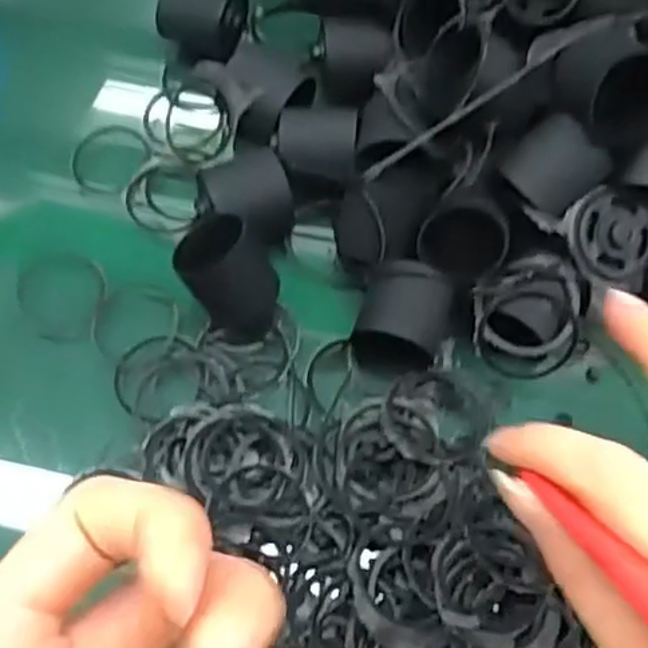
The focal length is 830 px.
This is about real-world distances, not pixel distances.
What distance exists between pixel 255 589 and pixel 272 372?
15.5 centimetres

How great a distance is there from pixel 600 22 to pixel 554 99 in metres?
0.029

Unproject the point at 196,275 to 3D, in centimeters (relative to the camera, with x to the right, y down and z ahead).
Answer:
(-4.5, -1.7, 28.7)

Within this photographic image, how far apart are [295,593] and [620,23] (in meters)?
0.221

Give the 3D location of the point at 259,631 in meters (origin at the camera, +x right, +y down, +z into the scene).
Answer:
(-0.012, 0.056, 0.150)

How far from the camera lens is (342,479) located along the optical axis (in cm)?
28.3

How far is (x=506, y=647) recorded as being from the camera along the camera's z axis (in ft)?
0.829

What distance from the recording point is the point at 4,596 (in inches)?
5.98

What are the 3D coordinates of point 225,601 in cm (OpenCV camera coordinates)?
(-1.8, 5.0, 14.8)

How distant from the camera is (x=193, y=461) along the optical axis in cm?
28.0

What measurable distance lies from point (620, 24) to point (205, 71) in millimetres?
155

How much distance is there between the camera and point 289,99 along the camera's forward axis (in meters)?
0.324

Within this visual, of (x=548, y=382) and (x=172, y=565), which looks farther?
(x=548, y=382)

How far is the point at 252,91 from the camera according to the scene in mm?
326

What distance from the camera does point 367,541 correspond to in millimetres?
273

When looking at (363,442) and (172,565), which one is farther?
(363,442)

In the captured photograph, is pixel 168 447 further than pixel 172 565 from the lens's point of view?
Yes

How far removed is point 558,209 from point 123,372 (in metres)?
0.166

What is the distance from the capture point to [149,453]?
0.944 feet

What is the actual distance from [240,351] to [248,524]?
0.217ft

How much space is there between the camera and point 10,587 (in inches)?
6.03
